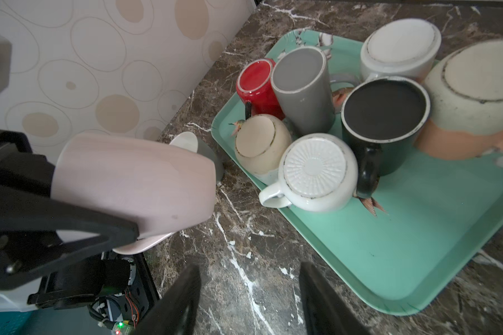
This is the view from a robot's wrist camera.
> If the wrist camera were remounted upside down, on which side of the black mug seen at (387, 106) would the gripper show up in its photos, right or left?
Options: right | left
right
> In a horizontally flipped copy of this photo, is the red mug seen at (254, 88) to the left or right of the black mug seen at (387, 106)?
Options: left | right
right
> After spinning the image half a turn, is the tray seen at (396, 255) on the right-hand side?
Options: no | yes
no
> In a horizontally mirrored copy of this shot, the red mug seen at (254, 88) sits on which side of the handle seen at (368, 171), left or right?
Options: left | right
right
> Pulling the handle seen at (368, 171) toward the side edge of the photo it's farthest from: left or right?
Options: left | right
left
